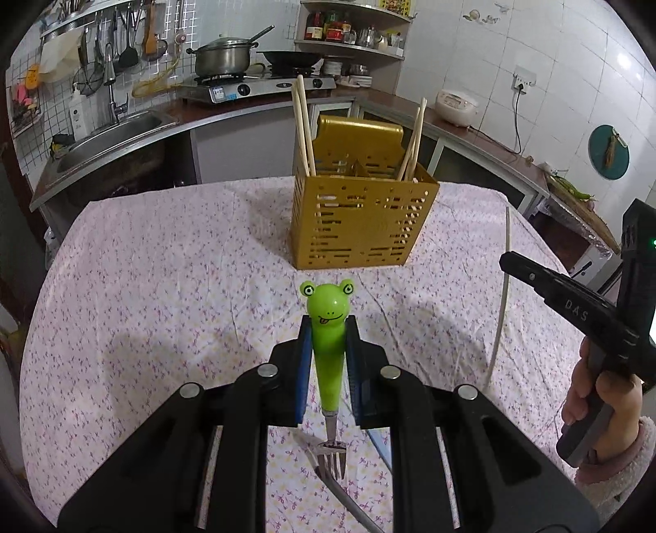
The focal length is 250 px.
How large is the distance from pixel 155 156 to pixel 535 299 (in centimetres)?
114.2

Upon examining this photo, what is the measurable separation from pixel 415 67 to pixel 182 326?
191.3 centimetres

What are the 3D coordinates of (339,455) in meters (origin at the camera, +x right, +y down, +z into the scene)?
(0.010, 0.166, 0.170)

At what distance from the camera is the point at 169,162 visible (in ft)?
2.804

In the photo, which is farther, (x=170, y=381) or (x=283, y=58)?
(x=283, y=58)

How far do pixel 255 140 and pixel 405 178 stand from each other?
903 mm

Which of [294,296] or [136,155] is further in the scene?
[136,155]

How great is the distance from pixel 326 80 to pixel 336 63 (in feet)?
1.886

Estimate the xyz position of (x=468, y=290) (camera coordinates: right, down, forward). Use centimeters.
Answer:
(20.7, 4.2, 32.8)

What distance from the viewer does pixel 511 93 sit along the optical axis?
97.2cm

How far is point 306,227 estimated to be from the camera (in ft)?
0.870

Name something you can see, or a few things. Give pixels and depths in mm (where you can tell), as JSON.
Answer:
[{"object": "pink floral cloth", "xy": [163, 287], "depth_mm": 253}, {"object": "tines", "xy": [333, 458], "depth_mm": 169}, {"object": "sink", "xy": [110, 135]}, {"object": "holder", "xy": [361, 221], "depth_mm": 272}, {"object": "grey utensil handle", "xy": [352, 504]}, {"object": "green frog-handled fork", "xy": [328, 328], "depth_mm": 112}]

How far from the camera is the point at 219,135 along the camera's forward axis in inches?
32.24

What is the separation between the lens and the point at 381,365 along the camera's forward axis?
3.30 inches

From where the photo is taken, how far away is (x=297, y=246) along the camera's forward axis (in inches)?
11.61

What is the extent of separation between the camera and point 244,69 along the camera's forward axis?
0.810 metres

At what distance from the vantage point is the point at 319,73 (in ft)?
4.500

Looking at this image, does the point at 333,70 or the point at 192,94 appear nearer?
the point at 192,94
